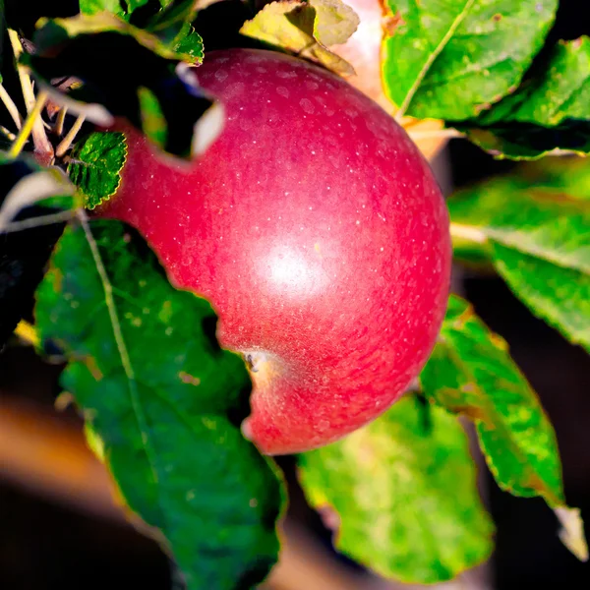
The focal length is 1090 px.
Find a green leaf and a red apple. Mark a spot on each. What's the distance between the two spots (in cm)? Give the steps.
Green leaf: at (163, 402), depth ≈ 18.7 cm
Red apple: at (301, 244), depth ≈ 20.5 cm
Offset in the image plane ≈ 3.7 cm
Depth offset = 20.5 − 18.7 = 1.8 cm
Distance = √(offset in the image plane² + depth offset²) = √(3.7² + 1.8²) = 4.1 cm
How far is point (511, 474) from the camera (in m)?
0.262
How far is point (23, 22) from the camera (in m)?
0.206
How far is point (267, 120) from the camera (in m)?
0.209
